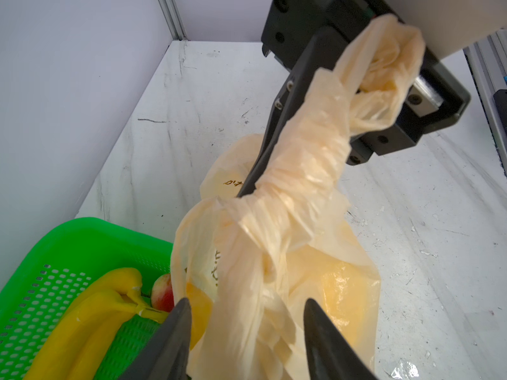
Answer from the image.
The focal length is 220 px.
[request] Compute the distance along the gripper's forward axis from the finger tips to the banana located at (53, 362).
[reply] Approximately 7.2 cm.
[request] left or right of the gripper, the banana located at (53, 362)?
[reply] Left for the banana located at (53, 362).
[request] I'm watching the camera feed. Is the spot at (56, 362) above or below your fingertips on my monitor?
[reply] The spot at (56, 362) appears below the fingertips in the camera image.
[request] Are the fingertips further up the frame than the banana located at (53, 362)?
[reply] Yes.
